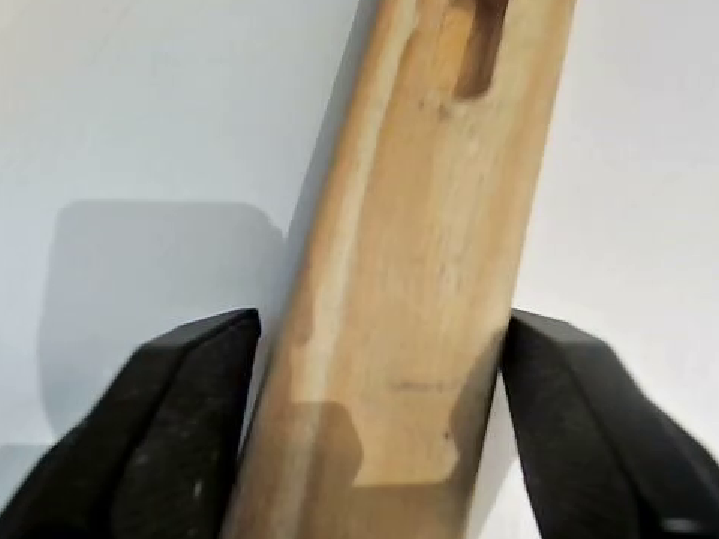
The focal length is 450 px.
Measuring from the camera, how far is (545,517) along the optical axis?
7.0 cm

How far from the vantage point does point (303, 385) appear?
84 millimetres

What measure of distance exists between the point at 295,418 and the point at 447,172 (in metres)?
0.06

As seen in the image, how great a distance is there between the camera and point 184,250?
117 mm

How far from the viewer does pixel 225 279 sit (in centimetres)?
11.4

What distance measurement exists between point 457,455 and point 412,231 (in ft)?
0.14

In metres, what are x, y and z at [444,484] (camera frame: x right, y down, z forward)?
(0.015, 0.039, 0.080)

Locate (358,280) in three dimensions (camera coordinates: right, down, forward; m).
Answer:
(0.000, 0.002, 0.088)

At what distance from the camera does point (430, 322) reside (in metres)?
0.09

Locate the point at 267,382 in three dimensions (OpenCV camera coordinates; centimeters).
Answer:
(-1.7, 2.1, 8.6)

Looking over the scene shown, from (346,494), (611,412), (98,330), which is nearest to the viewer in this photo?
(611,412)

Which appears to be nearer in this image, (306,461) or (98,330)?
(306,461)

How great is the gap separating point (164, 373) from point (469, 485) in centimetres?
5.7

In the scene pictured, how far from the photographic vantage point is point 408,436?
0.08 metres

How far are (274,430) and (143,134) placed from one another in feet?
0.29

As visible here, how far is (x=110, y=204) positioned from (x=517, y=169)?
0.326 feet

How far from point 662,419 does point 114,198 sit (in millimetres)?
126

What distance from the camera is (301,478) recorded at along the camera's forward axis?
0.260 ft

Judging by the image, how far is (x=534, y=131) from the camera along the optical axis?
0.10 metres

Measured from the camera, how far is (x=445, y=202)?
0.09 m

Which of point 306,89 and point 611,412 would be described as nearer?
point 611,412

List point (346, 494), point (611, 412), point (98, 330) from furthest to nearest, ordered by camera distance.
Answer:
point (98, 330)
point (346, 494)
point (611, 412)
